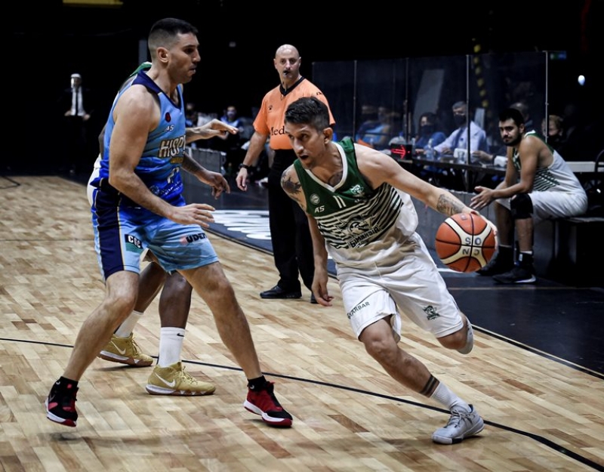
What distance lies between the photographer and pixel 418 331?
664 cm

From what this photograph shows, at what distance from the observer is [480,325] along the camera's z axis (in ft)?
22.2

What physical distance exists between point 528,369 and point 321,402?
1325 mm

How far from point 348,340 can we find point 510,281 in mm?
2418

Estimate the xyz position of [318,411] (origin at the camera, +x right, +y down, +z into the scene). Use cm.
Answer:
(8, 79, 475)

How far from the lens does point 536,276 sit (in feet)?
28.8

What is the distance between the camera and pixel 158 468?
3.94m

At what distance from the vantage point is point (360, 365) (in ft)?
18.6

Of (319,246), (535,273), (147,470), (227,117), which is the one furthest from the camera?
(227,117)

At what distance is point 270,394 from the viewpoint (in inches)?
180

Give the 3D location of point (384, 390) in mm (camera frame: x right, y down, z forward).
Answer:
(402, 749, 5145)

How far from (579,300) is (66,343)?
3.73m

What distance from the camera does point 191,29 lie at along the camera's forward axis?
4613mm

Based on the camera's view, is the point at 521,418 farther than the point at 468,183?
No

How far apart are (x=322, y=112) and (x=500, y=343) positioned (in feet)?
8.28

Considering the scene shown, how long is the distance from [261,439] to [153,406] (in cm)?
70

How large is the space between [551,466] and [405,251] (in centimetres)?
105

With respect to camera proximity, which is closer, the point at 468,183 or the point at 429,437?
the point at 429,437

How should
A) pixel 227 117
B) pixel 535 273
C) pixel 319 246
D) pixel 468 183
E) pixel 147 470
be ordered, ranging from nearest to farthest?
pixel 147 470 < pixel 319 246 < pixel 535 273 < pixel 468 183 < pixel 227 117

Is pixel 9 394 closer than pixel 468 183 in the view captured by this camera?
Yes

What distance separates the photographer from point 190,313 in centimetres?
705

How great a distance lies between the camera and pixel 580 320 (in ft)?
22.7

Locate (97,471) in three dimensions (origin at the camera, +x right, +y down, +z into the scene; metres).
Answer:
(-0.75, 0.87, 3.89)
